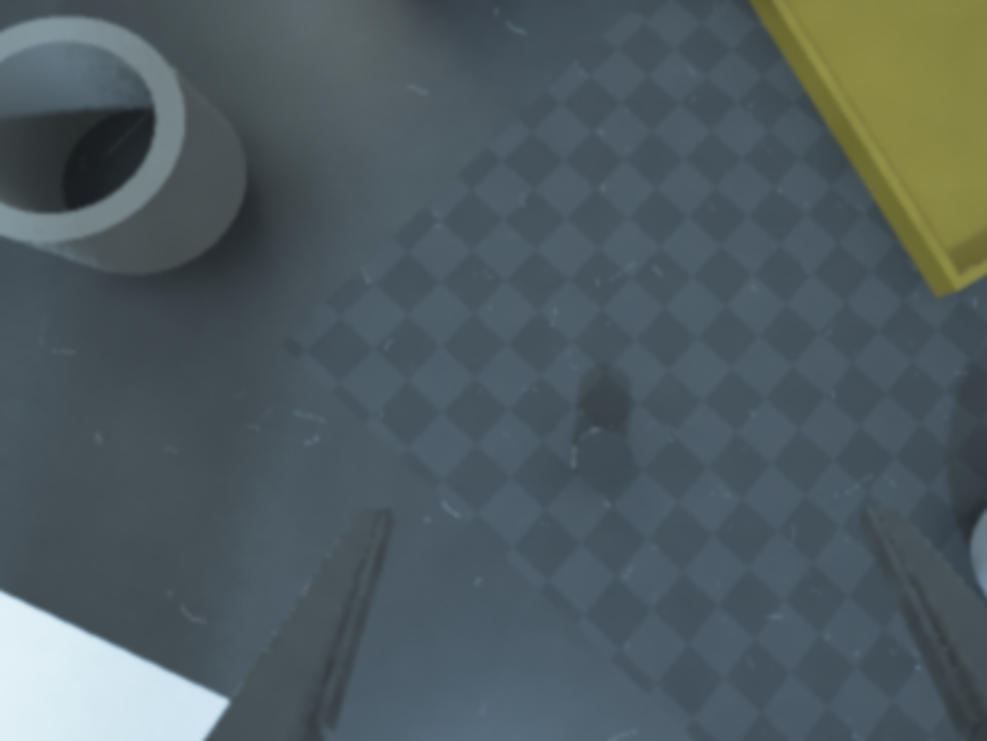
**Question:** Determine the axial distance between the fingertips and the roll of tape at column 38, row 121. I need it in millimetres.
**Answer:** 188 millimetres

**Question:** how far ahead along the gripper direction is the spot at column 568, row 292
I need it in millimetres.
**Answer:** 160 millimetres

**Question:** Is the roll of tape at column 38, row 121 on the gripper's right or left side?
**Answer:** left

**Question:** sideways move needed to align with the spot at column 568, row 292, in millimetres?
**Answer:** left: 13 millimetres

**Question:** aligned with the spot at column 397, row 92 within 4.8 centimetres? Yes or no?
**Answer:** no

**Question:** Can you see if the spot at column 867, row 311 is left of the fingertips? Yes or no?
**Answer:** no

